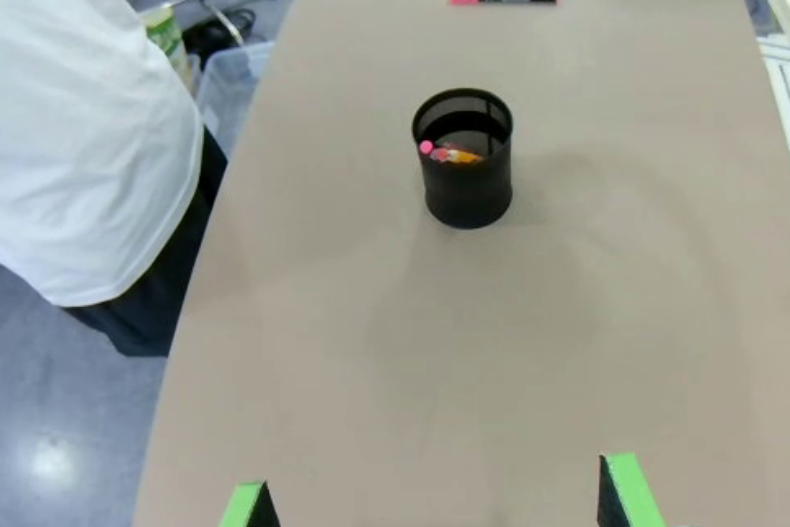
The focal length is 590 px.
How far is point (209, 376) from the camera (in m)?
0.511
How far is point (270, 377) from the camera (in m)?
0.505
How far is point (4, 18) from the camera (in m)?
0.386
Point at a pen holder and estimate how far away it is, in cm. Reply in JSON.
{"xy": [464, 126], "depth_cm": 50.5}
